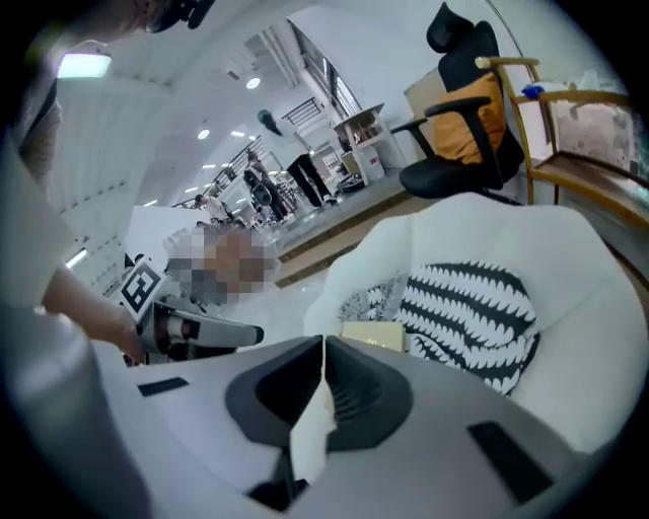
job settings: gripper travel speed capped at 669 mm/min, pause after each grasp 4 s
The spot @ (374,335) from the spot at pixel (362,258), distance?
27.4 centimeters
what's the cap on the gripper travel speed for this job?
669 mm/min
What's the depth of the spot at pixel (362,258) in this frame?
53.6 centimeters
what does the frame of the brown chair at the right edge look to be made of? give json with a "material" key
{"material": "wood"}
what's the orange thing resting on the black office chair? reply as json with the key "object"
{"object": "cushion"}
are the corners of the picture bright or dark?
dark
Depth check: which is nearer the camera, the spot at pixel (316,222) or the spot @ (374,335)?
the spot @ (374,335)
